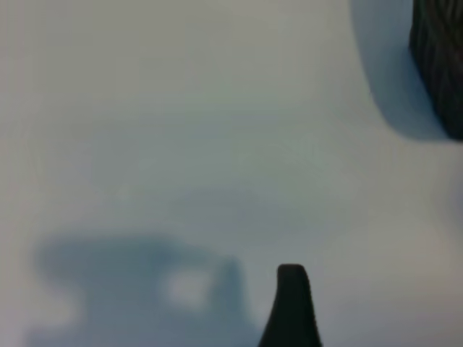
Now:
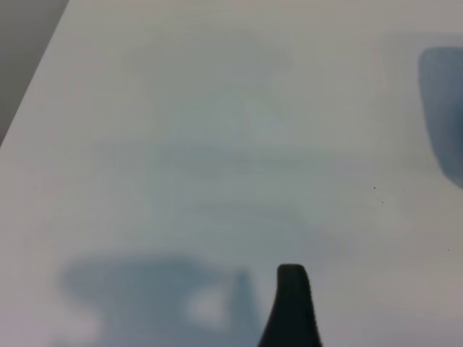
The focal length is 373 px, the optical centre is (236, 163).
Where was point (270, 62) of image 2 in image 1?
[206, 17]
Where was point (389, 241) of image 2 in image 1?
[354, 198]
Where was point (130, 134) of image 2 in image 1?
[60, 126]
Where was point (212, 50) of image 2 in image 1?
[138, 12]
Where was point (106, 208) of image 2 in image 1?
[47, 215]
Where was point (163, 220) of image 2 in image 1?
[113, 218]
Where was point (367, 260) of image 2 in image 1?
[334, 222]
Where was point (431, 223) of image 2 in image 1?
[394, 172]
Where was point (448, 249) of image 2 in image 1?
[412, 196]
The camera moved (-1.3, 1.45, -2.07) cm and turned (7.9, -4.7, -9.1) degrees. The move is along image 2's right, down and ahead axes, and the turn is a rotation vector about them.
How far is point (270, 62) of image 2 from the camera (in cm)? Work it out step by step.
Same point in image 1: (206, 17)
Lens distortion: small
Corrected for the turn = (206, 17) rotated by (-7.9, 4.7, 9.1) degrees = (256, 73)
Disparity in x = 256 - 270 = -14 px
Pixels from centre = 256 - 236 = 20 px
Depth = (focal length × move right - pixels from centre × move ahead) / disparity = (373 × (-1.3) - 20 × (-2.07)) / (-14) = (-484.9 - (-41.4)) / (-14) = -443.5 / (-14) = 31.7 cm
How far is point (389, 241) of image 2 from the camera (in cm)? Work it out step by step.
Same point in image 1: (354, 198)
Lens distortion: small
Corrected for the turn = (354, 198) rotated by (-7.9, 4.7, 9.1) degrees = (381, 275)
Disparity in y = 275 - 241 = 34 px
Pixels from centre = 275 - 163 = 112 px
Depth = (focal length × move down - pixels from centre × move ahead) / disparity = (373 × 1.45 - 112 × (-2.07)) / 34 = (540.85 - (-231.84)) / 34 = 772.69 / 34 = 22.7 cm
